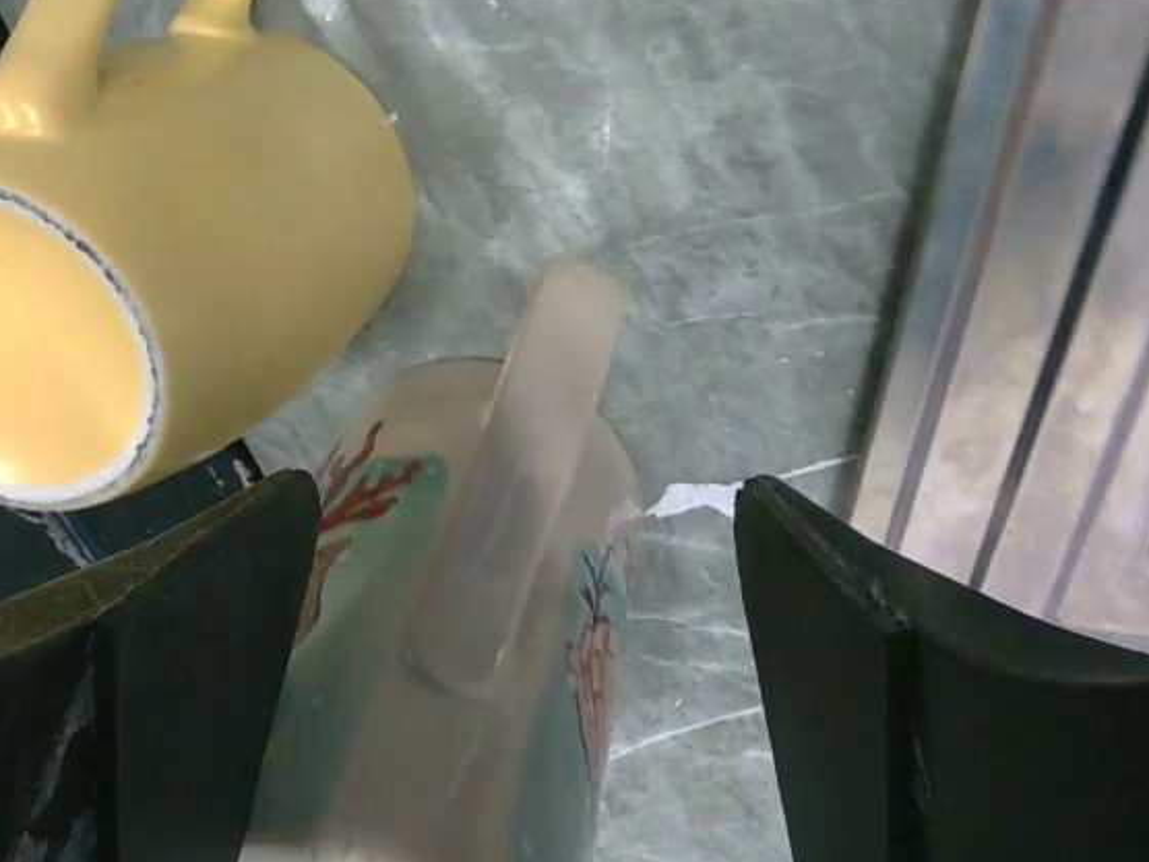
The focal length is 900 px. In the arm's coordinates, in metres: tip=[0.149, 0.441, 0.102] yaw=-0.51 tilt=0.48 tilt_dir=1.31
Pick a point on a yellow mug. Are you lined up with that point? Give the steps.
Yellow mug: at (114, 255)
Going straight down, the gripper lands at: (534, 465)
Gap right in the picture ≈ -0.057 m
Gap up in the picture ≈ 0.041 m
Picture right, in the arm's axes = (cos(yaw), sin(yaw)) = (cos(-0.51), sin(-0.51)) = (0.873, -0.488)
Picture up, in the arm's axes = (-sin(yaw), cos(yaw)) = (0.488, 0.873)
Move = gap right × picture right + gap up × picture up = -0.057 × (0.873, -0.488) + 0.041 × (0.488, 0.873) = (-0.030, 0.064) m
Target = tip + move = (0.149, 0.441) + (-0.030, 0.064) = (0.119, 0.505) m
Distance to move = √((-0.030)² + 0.064²) = 0.071 m
Lined up (within 0.02 m)? 0.071 ≥ 0.02, so no
